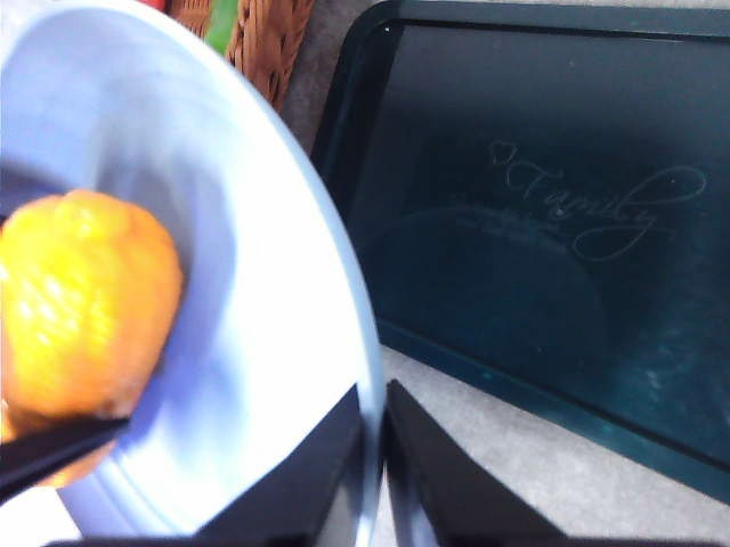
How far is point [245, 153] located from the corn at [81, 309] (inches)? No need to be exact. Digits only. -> 2
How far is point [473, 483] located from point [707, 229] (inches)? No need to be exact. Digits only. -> 6
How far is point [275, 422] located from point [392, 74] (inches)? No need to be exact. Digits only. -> 7
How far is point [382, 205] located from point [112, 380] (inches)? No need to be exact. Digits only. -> 6
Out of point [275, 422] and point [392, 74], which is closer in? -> point [275, 422]
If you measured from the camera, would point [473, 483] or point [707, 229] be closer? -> point [473, 483]
